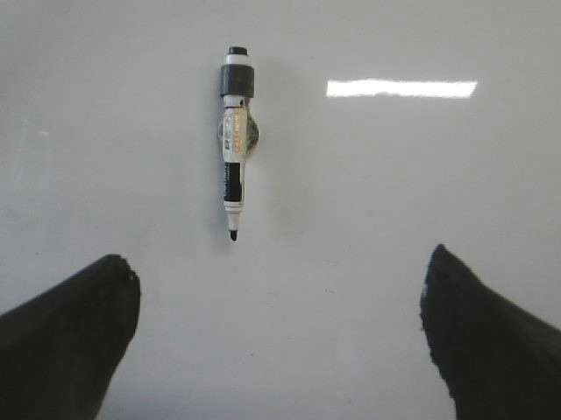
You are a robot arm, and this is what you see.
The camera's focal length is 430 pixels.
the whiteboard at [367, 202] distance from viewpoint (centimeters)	33
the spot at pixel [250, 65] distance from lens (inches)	12
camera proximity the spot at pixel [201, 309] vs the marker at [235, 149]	marker at [235, 149]
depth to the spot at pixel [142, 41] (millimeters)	320
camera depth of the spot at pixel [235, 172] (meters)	0.31
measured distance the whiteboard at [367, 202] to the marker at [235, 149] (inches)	4
